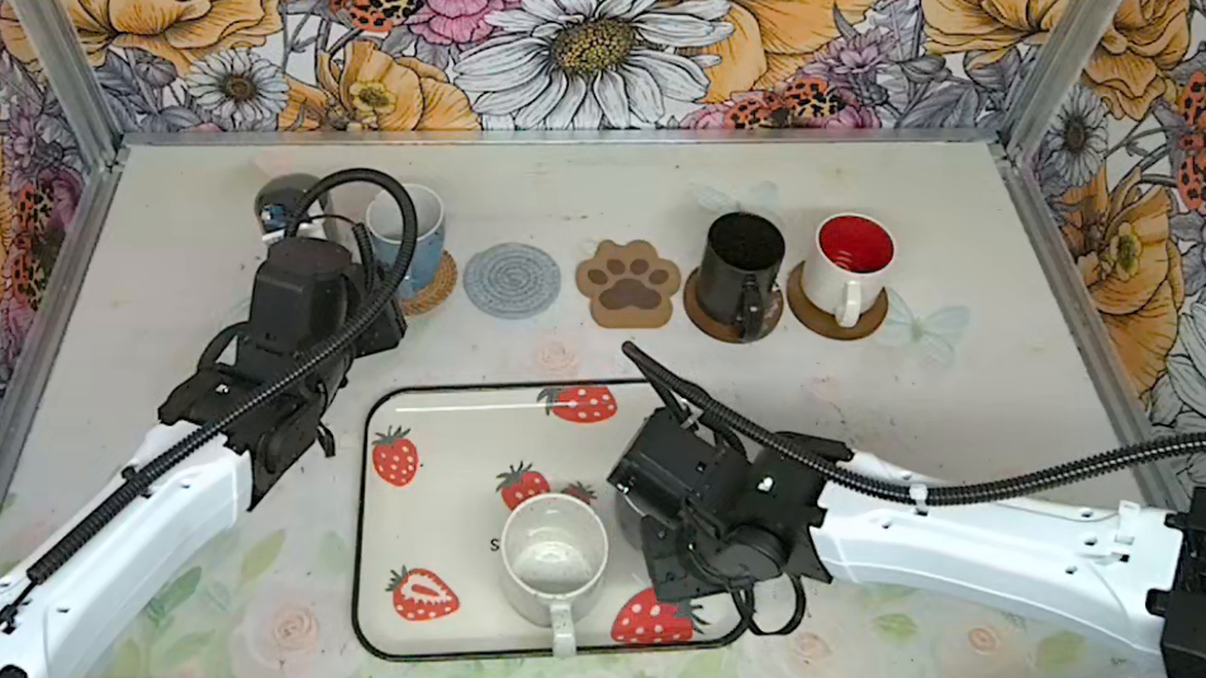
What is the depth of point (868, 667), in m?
0.836
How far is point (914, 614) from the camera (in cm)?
86.3
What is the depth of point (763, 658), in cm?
83.7
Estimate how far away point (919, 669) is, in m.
0.827
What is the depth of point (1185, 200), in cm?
98.7
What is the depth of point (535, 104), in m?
1.257
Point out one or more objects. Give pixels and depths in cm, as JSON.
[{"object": "grey-blue woven round coaster", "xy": [506, 280], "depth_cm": 109.4}, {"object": "scratched brown wooden round coaster", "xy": [693, 289], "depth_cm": 107.5}, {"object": "cork paw print coaster", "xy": [627, 285], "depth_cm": 109.8}, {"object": "white speckled mug", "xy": [556, 548], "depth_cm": 87.9}]
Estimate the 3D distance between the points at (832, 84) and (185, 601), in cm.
95.2
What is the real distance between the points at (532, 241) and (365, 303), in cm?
40.7
